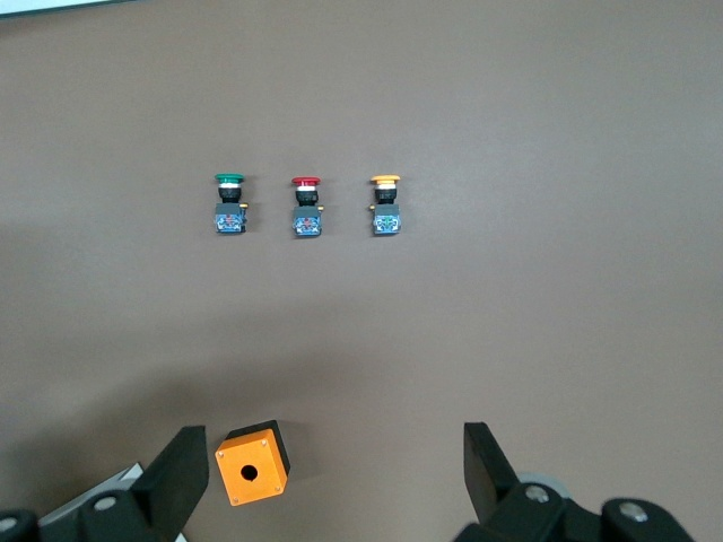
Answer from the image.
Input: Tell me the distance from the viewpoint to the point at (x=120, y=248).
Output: approximately 61.5 cm
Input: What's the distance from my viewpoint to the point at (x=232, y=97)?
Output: approximately 59.7 cm
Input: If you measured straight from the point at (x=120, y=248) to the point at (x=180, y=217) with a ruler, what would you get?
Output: approximately 9.8 cm
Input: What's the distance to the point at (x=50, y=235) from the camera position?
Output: approximately 61.4 cm
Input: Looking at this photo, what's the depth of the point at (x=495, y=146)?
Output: approximately 60.0 cm
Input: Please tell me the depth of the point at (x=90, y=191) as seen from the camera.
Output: approximately 60.9 cm
